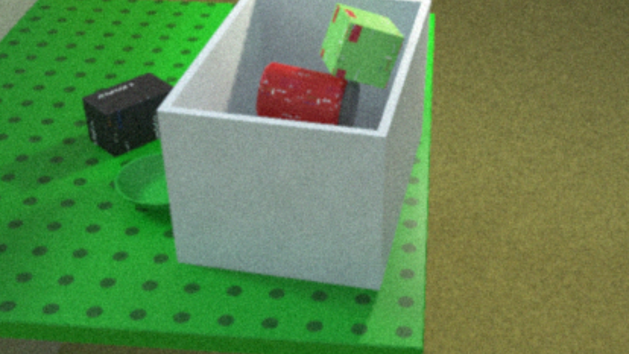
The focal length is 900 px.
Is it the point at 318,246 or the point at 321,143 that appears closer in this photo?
the point at 321,143

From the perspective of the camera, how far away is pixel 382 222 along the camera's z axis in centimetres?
103.7

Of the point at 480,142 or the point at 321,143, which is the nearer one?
the point at 321,143

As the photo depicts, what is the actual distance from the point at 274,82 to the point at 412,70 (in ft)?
0.582

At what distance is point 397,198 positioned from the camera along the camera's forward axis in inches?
45.74

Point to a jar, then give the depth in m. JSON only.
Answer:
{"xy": [307, 96], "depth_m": 1.149}

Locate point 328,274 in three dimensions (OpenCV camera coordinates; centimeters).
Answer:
(1.8, 11.9, 110.0)

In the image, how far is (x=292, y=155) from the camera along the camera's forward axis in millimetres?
1015

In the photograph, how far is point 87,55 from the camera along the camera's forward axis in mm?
1628

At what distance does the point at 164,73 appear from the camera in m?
1.569

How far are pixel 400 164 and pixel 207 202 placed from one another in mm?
251

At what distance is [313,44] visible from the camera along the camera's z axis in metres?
1.349

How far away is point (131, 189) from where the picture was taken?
126.4 cm

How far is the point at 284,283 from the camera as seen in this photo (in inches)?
43.67

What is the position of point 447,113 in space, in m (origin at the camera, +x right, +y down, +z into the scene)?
(0.424, -0.204, 2.858)

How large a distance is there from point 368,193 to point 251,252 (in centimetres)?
18.2

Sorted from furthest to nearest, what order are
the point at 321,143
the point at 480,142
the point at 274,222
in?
the point at 480,142, the point at 274,222, the point at 321,143

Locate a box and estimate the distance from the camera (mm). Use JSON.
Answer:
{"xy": [126, 114], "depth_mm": 1331}

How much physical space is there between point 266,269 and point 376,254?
145 millimetres
